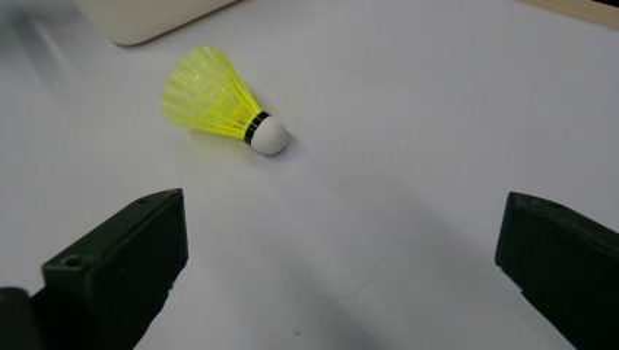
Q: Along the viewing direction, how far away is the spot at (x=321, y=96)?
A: 26.1 cm
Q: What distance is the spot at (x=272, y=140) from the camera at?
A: 21.5 cm
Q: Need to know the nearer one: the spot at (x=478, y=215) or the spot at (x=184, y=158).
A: the spot at (x=478, y=215)
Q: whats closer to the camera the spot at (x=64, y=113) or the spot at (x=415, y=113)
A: the spot at (x=415, y=113)
